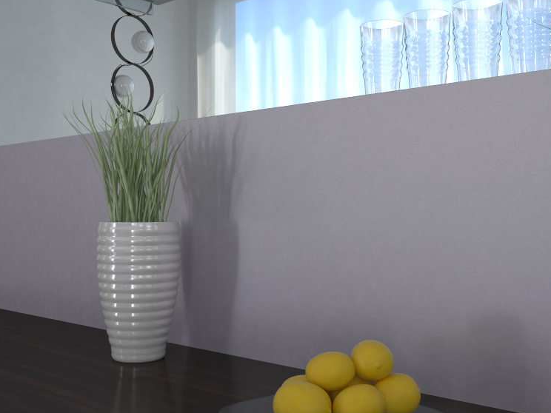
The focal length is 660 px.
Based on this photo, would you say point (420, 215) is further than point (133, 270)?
No

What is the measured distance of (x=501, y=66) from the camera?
12.7 feet

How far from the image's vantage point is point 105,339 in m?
1.36

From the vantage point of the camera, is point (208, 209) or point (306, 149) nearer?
point (306, 149)

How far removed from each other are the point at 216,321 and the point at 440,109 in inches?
22.9

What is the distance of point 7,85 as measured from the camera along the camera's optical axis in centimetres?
459

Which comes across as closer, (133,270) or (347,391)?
(347,391)

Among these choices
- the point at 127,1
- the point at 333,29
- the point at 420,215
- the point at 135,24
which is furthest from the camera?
the point at 135,24

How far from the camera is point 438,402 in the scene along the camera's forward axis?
35.9 inches

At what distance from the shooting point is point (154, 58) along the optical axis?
5557 millimetres

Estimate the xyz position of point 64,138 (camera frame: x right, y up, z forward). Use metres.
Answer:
(-0.51, 0.17, 1.59)

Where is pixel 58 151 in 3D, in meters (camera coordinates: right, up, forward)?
(-0.53, 0.14, 1.61)

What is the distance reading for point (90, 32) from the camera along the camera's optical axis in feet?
16.7

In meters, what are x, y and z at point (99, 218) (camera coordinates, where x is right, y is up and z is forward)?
(-0.40, -0.03, 1.49)

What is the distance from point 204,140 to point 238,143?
92 millimetres

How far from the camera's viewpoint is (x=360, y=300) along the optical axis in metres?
1.03

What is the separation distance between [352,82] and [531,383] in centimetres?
388

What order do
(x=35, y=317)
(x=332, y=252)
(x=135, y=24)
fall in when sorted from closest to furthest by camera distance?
(x=332, y=252), (x=35, y=317), (x=135, y=24)

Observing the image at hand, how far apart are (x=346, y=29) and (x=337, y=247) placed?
387cm

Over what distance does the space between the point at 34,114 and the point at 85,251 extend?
354cm

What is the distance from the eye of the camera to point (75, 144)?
156cm

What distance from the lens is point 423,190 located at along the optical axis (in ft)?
3.14

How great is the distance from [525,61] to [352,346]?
49 centimetres
